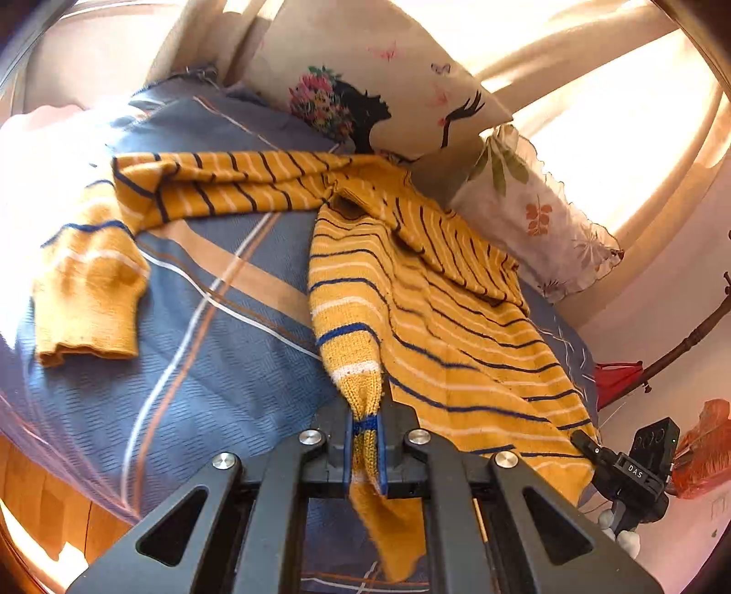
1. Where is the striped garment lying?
It is lying on the blue cover, in front of the pillows.
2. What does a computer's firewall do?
Filters network traffic
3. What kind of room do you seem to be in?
A bedroom
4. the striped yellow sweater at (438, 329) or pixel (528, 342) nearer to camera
The striped yellow sweater at (438, 329).
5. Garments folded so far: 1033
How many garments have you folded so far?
1033 garments
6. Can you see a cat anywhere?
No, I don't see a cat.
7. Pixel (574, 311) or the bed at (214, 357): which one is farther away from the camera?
Pixel (574, 311).
